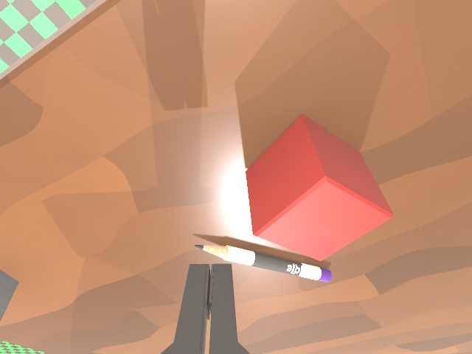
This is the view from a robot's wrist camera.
Straight-line distance, the surface at (240, 300) to the block at (313, 192): 17.0 cm.
In camera coordinates, the pen at (268, 262) has a depth of 18.9 cm.
Of the surface at (240, 300) and the block at (313, 192), the more remote from the camera is the surface at (240, 300).
From the viewpoint of this photo, the surface at (441, 115) is 12.7 cm away.
The estimated depth of the surface at (105, 162) from the camera is 13.5 cm.
In camera coordinates, the surface at (405, 87) has a depth of 11.7 cm.
Seen from the camera, the surface at (29, 191) lies further off than the surface at (292, 233) by about 2.9 cm.
The depth of the surface at (388, 179) is 15.3 cm.
